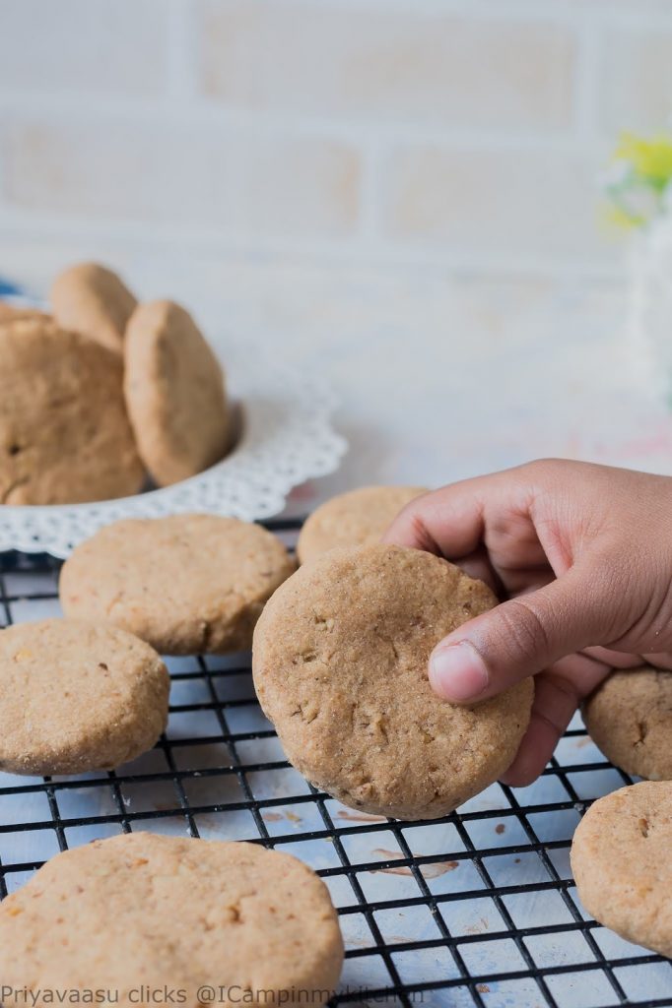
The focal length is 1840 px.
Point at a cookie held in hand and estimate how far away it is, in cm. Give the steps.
Location: (381, 683)
Edge pixels: (306, 564), (456, 806)
Size in pixels = sqrt((456 - 306)^2 + (806 - 564)^2) = 285 px
Physical size: about 6.5 cm
Distance from the camera = focal length * physical size / size in pixels = 1840 * 6.5 / 285 = 42.0 cm
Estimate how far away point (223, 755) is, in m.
0.456
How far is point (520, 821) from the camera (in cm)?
42.9
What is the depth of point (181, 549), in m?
0.505
